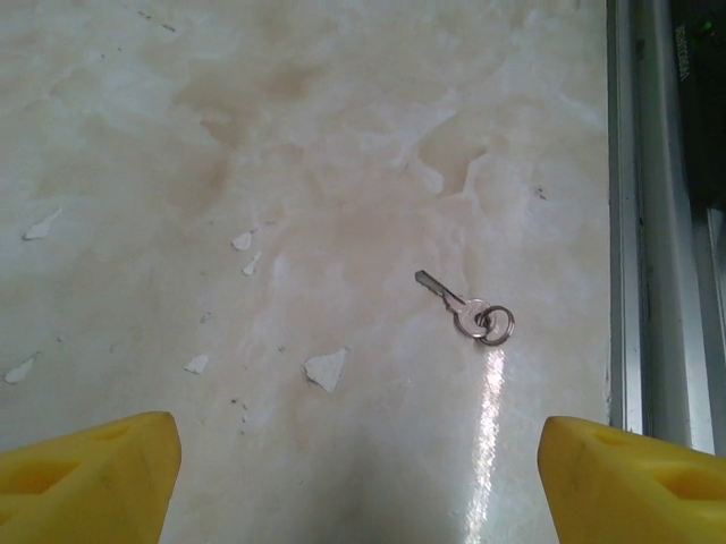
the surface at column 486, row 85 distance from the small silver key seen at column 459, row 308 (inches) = 4.7
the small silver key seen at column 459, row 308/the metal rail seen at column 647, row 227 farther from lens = metal rail
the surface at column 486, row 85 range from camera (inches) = 8.5
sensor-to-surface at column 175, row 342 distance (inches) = 5.8
